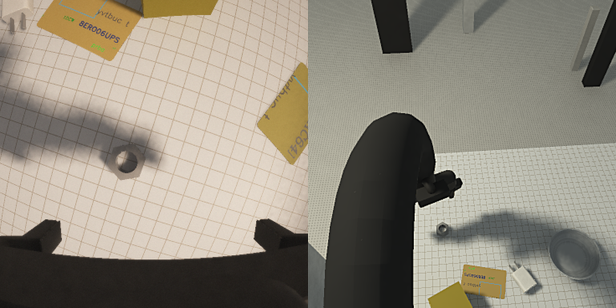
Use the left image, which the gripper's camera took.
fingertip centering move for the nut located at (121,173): left 2.5 centimeters, up 1.9 centimeters
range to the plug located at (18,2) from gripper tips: 22.2 centimeters
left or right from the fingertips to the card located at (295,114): right
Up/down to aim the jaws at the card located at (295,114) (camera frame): up
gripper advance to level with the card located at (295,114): 7.9 centimeters
